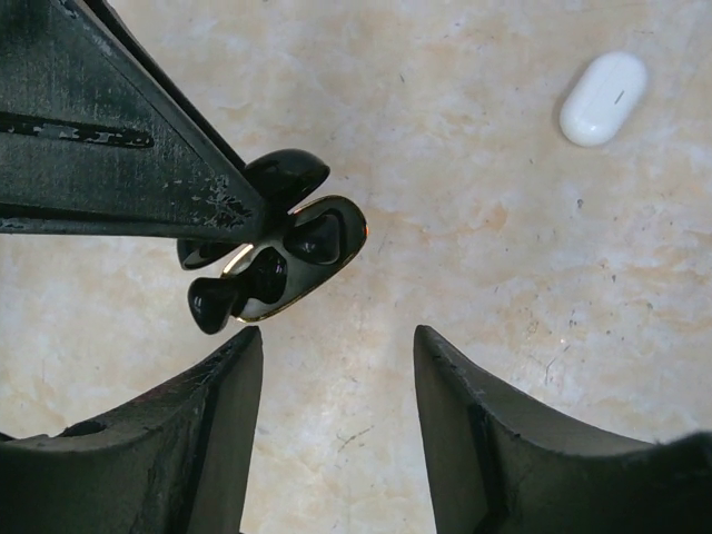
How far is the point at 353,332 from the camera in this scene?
0.353 metres

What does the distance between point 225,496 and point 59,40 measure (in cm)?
10.7

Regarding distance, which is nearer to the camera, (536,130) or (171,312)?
(536,130)

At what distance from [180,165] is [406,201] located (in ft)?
0.809

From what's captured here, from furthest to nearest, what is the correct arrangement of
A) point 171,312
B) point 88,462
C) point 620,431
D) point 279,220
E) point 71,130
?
point 171,312, point 620,431, point 279,220, point 71,130, point 88,462

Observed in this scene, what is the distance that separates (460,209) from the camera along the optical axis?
348 mm

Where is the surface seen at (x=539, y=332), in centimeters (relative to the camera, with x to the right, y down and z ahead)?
(12.7, 4.5, 33.4)

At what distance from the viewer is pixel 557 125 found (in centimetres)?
34.2

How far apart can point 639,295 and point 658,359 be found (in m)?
0.045

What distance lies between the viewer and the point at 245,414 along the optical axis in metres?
0.120

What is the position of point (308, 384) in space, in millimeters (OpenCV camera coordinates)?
(-35, 87, 355)

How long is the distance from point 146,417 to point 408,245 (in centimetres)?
28.6

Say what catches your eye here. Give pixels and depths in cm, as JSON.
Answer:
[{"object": "case", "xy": [297, 247], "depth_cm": 14.7}]

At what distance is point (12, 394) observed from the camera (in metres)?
0.389

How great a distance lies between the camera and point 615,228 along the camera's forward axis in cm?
33.2

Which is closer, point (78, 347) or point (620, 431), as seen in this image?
point (620, 431)

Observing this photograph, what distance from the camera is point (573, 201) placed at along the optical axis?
33.7 centimetres

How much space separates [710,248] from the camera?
0.322 metres
